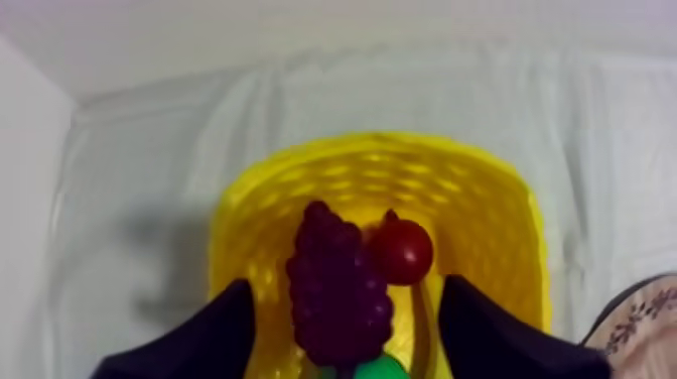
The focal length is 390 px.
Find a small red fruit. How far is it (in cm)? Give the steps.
Location: (403, 251)
Endpoints: (373, 232), (428, 271)
Size in pixels = √((428 - 373)² + (271 - 232)²) = 67 px
Physical size ≈ 5.2 cm
Distance from the camera = focal length · physical size / size in pixels = 390 · 5.2 / 67 = 30.3 cm
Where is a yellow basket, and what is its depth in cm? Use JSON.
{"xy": [485, 202], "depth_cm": 25.8}
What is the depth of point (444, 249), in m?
0.308
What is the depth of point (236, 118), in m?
0.381
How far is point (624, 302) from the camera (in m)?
0.275
